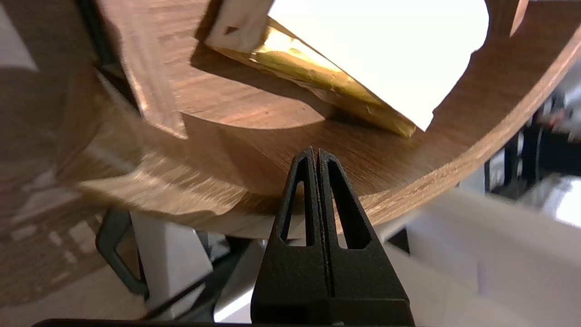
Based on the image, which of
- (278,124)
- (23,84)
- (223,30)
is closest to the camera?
(223,30)

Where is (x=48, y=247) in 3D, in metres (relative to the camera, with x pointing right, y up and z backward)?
(-0.552, -0.186, -0.675)

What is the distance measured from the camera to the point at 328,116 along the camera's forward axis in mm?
243

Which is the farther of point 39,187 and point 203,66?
point 39,187

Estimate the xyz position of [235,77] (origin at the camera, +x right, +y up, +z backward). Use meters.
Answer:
(-0.034, 0.056, -0.187)

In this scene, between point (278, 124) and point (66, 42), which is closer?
point (278, 124)

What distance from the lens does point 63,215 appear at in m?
0.668

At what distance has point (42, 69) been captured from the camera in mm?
566

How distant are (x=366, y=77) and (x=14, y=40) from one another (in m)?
0.680

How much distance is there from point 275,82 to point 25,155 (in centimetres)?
65.7

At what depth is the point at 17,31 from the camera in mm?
534

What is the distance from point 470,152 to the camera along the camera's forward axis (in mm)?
187

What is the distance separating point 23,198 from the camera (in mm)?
620

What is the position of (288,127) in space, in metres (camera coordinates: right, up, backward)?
(-0.001, 0.029, -0.221)

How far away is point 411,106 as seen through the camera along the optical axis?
189mm

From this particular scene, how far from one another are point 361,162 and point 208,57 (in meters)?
0.111

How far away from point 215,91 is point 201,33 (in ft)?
0.109

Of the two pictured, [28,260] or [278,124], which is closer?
[278,124]

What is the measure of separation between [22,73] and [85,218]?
0.328m

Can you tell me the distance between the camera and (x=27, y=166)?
0.605 meters

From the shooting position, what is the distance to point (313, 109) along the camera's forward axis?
233mm

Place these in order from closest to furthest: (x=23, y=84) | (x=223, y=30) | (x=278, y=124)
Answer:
1. (x=223, y=30)
2. (x=278, y=124)
3. (x=23, y=84)

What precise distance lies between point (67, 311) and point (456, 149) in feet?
3.116
